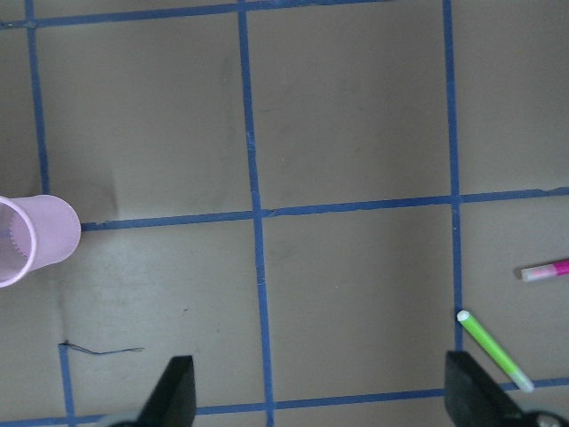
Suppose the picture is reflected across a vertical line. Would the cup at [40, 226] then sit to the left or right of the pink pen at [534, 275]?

Right

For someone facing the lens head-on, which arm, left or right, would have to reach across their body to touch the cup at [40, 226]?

Left

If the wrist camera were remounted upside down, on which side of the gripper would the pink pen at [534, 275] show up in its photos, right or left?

Left

